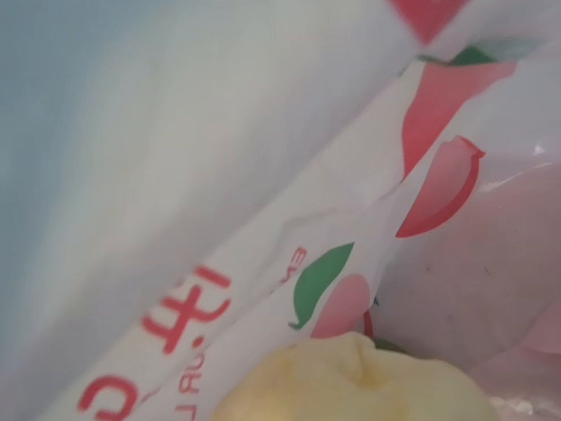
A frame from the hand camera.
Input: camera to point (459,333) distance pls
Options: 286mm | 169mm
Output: 169mm
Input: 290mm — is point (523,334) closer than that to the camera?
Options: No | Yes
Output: Yes
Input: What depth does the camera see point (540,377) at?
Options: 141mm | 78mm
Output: 141mm
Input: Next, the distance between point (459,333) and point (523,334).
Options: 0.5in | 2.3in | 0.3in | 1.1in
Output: 1.1in
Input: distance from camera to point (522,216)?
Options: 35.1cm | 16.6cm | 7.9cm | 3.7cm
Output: 16.6cm
